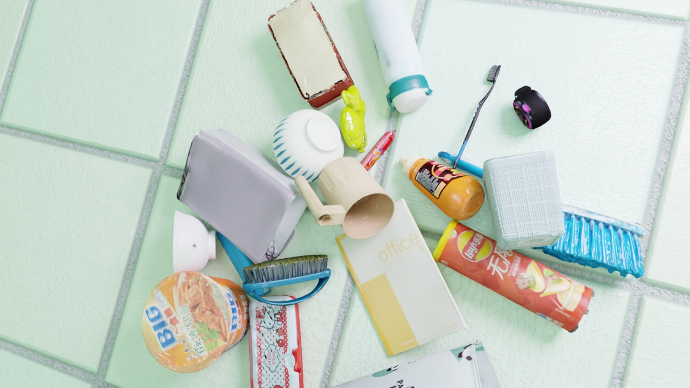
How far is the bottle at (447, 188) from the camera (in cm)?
74.8
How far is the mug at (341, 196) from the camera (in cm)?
73.2
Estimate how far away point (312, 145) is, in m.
0.74
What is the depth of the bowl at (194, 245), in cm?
82.5
